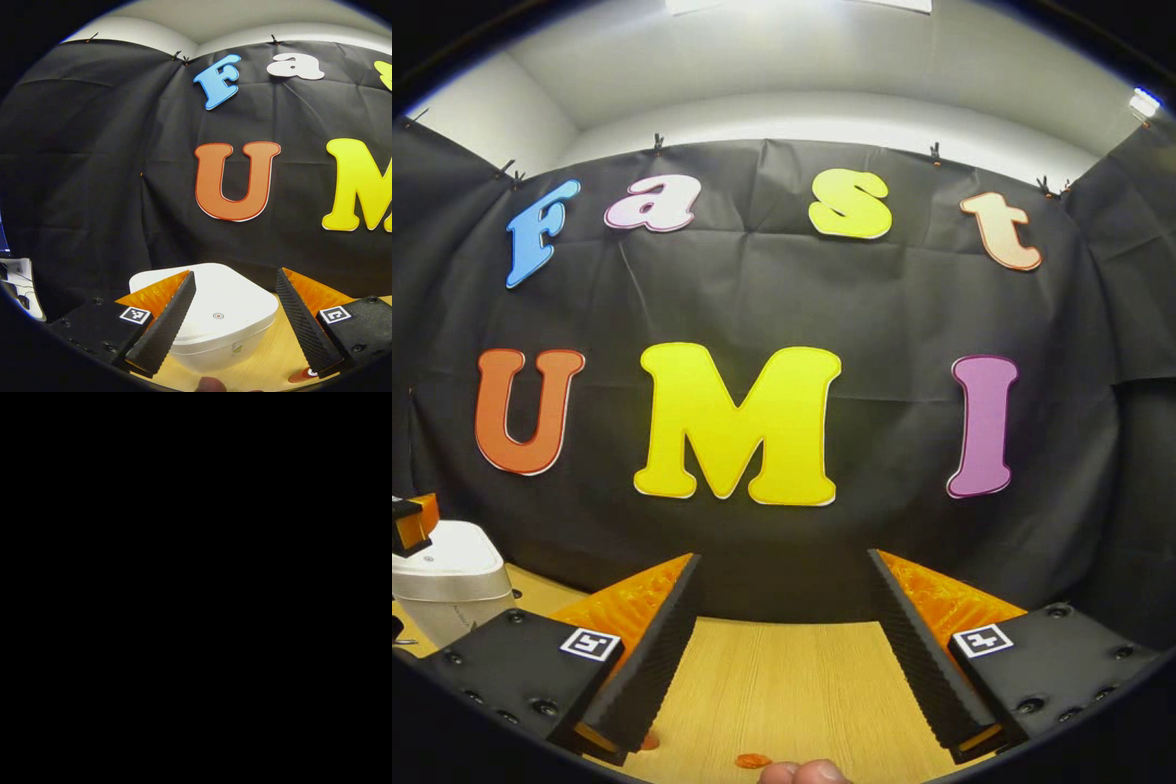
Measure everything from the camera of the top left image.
If I'm looking through this camera, how far away is the point at (225, 123)?
=> 58.2 centimetres.
What's the camera's distance to the point at (238, 232)?
=> 53.8 centimetres.
What's the camera's distance to the point at (212, 182)?
=> 59.1 centimetres.
How far is the point at (262, 203) from where the picture was taken?
=> 49.1 centimetres.
Hey, which is nearer the camera, the point at (163, 171) or the point at (238, 106)?
=> The point at (238, 106).
How far away from the viewer does the point at (123, 226) sit?
=> 72.0 centimetres.
how far is it the point at (163, 171) to the point at (123, 226)
=> 32.2 centimetres.
Estimate, in the real 3D scene, the distance from the point at (238, 232) to the point at (225, 123).
=> 44.4 centimetres.
